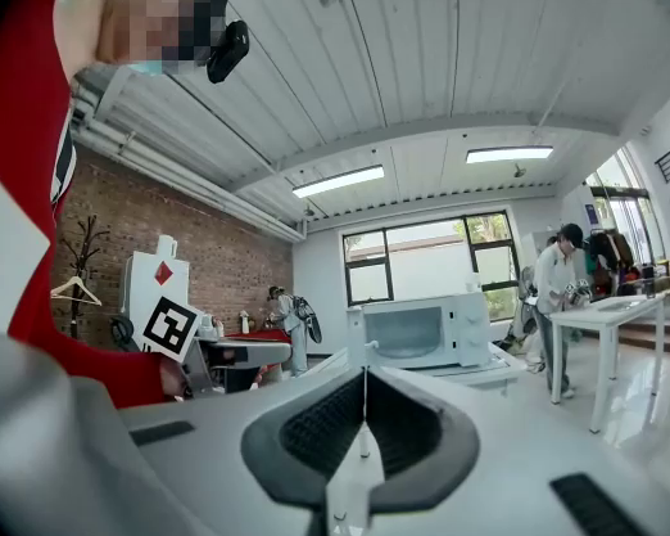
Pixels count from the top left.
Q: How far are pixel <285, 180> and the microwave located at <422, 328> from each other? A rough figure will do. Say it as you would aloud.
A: two hundred seventy-one centimetres
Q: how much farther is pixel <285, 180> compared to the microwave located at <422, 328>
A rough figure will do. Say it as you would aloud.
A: two hundred seven centimetres
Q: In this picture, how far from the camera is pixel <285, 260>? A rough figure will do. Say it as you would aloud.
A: three hundred ninety-eight centimetres
